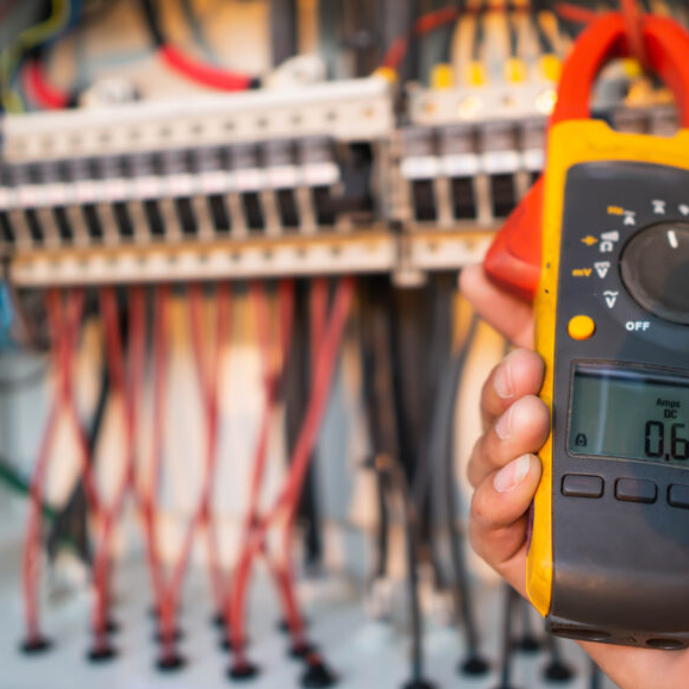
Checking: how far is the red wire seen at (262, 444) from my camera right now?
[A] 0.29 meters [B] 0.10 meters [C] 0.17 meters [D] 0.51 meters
D
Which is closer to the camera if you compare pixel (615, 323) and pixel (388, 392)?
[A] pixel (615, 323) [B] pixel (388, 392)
A
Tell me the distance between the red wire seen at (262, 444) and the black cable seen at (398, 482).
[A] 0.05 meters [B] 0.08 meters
B
